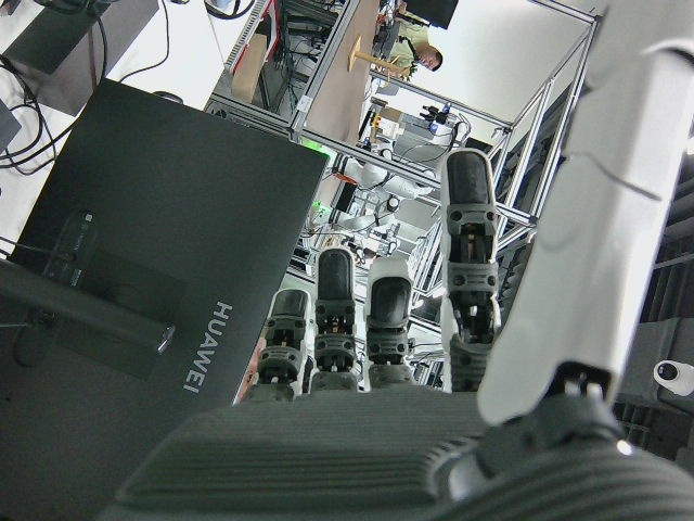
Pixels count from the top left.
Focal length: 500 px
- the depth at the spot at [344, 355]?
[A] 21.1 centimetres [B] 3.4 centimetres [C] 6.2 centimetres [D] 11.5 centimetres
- A
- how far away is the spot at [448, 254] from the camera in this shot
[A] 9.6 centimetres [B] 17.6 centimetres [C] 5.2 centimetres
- B
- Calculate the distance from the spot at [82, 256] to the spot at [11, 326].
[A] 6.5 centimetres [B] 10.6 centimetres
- B
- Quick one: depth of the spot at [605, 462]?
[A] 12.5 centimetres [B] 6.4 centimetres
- B
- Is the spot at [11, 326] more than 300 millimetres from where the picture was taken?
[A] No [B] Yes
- B
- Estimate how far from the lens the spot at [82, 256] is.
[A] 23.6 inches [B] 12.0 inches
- A
